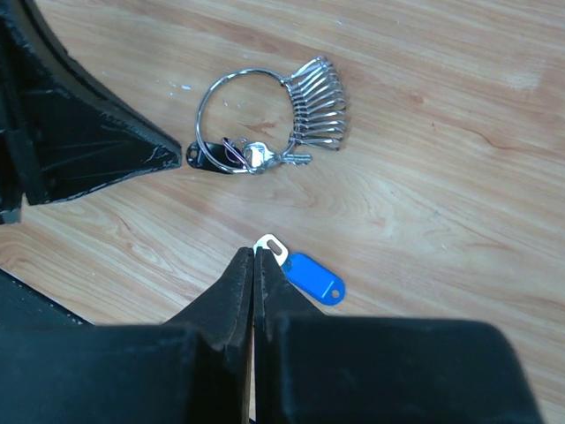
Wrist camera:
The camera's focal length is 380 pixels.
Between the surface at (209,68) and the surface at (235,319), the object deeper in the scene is the surface at (209,68).
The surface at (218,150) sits 29.4 centimeters from the camera.
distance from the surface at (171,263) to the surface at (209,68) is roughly 16.0 centimeters
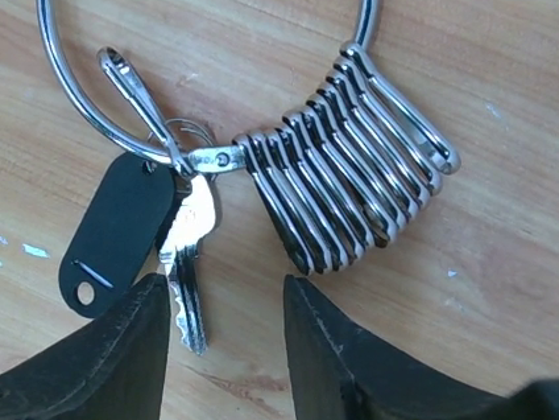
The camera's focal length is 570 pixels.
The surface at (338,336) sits 10.2 centimeters from the camera.
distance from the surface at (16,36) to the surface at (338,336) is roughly 11.6 centimeters
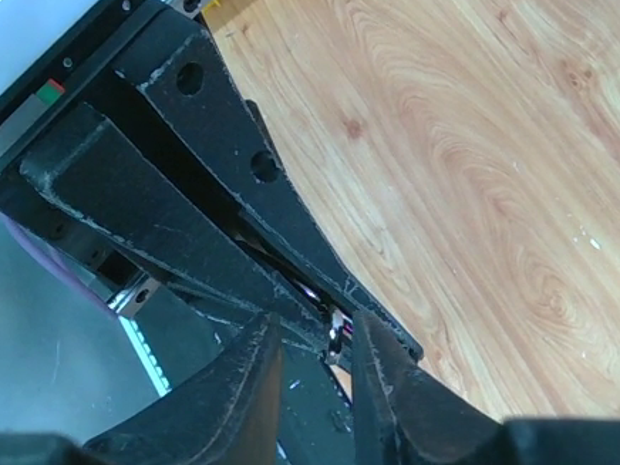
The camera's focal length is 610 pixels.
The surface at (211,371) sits 10.4 centimeters from the camera.
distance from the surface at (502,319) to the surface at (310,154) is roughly 19.5 centimeters
